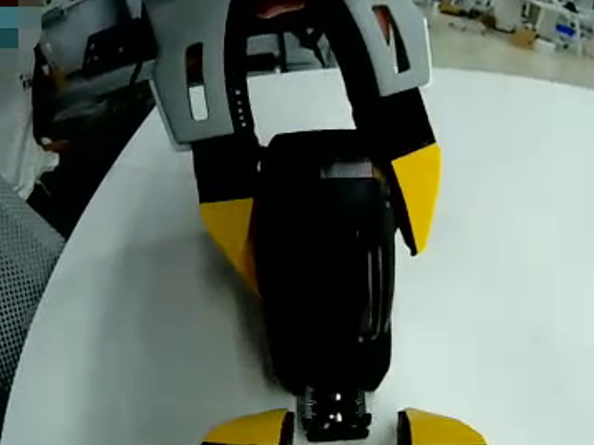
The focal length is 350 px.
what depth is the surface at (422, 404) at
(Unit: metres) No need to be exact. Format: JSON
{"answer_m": 0.13}
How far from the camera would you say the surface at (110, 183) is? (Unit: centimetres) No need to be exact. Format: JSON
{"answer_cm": 29}
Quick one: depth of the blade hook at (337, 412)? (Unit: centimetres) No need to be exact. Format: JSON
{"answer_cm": 12}
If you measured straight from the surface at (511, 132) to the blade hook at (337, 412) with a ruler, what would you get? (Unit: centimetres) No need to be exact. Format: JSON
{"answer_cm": 29}
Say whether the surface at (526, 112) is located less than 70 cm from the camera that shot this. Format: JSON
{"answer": true}
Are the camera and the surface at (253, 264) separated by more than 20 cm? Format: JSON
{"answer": false}
